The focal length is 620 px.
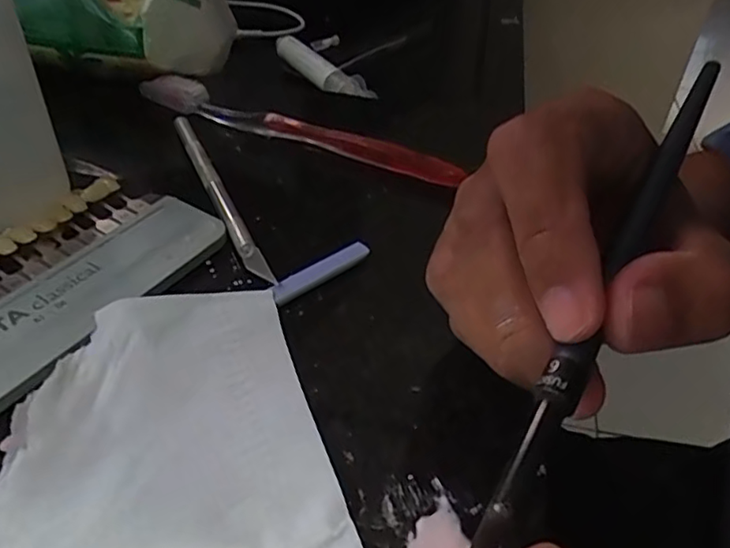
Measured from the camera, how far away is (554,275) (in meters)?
0.13

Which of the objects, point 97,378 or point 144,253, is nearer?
point 97,378

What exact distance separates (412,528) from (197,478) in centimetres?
6.2

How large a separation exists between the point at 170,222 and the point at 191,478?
0.385 feet

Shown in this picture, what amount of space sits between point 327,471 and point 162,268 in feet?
0.35

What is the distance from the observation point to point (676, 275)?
133 millimetres

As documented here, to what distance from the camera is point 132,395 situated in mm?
193

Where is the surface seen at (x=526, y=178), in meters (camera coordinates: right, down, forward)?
(0.035, -0.021, 0.135)

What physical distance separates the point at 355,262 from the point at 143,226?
88 millimetres

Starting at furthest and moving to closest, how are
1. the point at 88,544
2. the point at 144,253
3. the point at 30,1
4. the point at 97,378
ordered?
1. the point at 30,1
2. the point at 144,253
3. the point at 97,378
4. the point at 88,544

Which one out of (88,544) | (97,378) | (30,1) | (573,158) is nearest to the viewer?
(573,158)

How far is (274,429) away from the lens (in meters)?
0.19

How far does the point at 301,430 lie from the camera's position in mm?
189

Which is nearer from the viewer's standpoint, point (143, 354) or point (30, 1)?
point (143, 354)

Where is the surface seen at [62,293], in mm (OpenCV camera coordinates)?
(-108, 7, 221)

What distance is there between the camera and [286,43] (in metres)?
0.44

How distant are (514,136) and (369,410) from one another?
0.10 metres

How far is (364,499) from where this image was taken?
174 millimetres

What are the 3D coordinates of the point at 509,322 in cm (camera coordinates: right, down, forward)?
(3.3, 1.1, 14.0)

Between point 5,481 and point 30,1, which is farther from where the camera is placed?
point 30,1

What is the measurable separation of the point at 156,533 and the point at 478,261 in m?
0.11

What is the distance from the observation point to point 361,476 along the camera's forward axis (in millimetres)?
180

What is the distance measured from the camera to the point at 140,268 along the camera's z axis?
0.23 m
